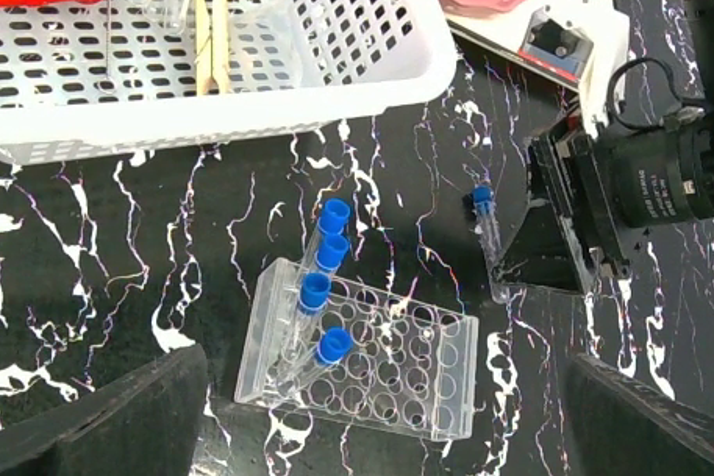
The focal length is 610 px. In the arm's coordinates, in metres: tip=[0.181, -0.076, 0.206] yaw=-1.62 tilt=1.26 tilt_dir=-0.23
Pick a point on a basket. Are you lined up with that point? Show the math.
Basket: at (339, 33)
Going straight down, the gripper lands at: (202, 434)
Offset right in the picture ~ 0.047 m
Offset up in the picture ~ 0.245 m
Picture right, in the arm's axes = (cos(yaw), sin(yaw)) = (cos(-1.62), sin(-1.62)) = (-0.049, -0.999)
Picture up, in the arm's axes = (-sin(yaw), cos(yaw)) = (0.999, -0.049)
Move = offset right * picture right + offset up * picture up = 0.047 * (-0.049, -0.999) + 0.245 * (0.999, -0.049) = (0.242, -0.059) m
New position = tip + move = (0.181, -0.076) + (0.242, -0.059) = (0.423, -0.135) m
Distance to move = sqrt(0.242**2 + (-0.059)**2) = 0.249 m
Lined up (within 0.02 m)? 0.249 >= 0.02, so no
